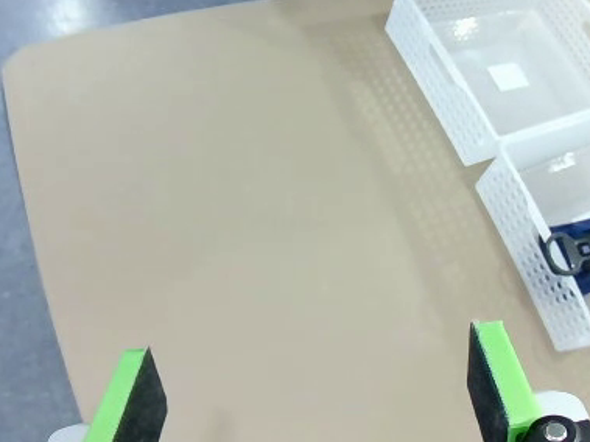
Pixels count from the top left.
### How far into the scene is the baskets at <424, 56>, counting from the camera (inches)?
It's roughly 22.5 inches from the lens.

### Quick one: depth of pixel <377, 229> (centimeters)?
Looks like 52.4 centimeters.

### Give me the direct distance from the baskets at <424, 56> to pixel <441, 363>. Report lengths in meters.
My estimate is 0.313 meters.

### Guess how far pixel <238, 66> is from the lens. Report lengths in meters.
Roughly 0.560 meters from the viewpoint.

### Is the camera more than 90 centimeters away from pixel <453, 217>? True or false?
False.

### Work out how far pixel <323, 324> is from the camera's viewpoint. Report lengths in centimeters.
Pixel <323, 324> sits about 47.6 centimeters away.

